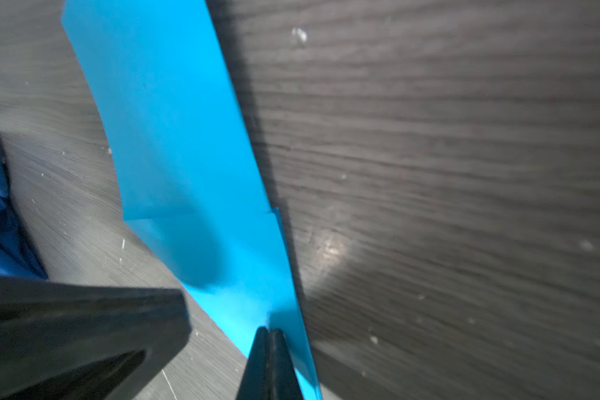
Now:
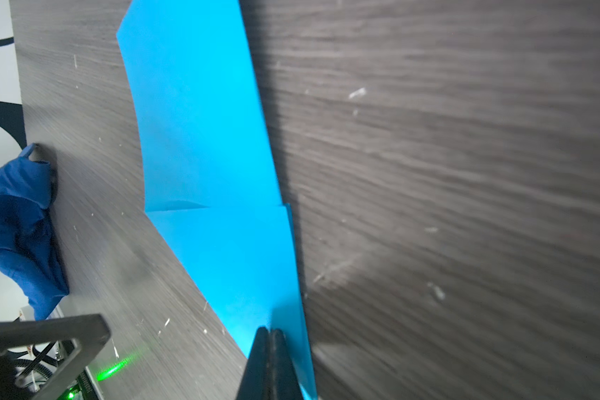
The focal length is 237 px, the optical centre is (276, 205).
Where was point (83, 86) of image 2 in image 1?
out of view
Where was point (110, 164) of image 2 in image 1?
[40, 104]
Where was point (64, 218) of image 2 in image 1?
[23, 197]
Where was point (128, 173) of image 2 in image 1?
[56, 102]
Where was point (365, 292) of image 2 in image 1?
[250, 83]
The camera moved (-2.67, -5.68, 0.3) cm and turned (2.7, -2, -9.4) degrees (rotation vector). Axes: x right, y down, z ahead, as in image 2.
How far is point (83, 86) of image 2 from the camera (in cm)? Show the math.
Match in image 1: out of view, so can't triangulate
Depth by eye ≈ 18.4 cm
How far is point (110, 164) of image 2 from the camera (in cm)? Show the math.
Match in image 1: (40, 104)
Lens distortion: small, but non-square pixels can throw off triangulation
Depth by eye ≈ 17.3 cm
